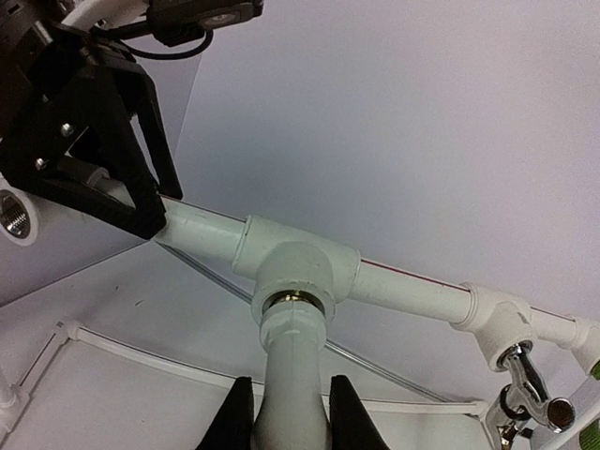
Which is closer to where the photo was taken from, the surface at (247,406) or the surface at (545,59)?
Comparing the surface at (247,406) with the surface at (545,59), the nearer to the camera is the surface at (247,406).

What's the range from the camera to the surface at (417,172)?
The distance between the lens and the surface at (417,172) is 54.8 centimetres.

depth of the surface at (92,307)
Relative to the camera, the surface at (92,307) sits at a depth of 52.3 centimetres.

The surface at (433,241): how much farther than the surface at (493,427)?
The depth gap between the surface at (493,427) and the farther surface at (433,241) is 41.0 centimetres.

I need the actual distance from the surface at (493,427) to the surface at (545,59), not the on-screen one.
The estimated distance from the surface at (545,59) to the surface at (493,427) is 58.0 centimetres.

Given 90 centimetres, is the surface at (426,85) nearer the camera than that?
Yes.

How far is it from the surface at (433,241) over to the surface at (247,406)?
In the real scene, the surface at (433,241) and the surface at (247,406) are separated by 56.3 centimetres, point to point.

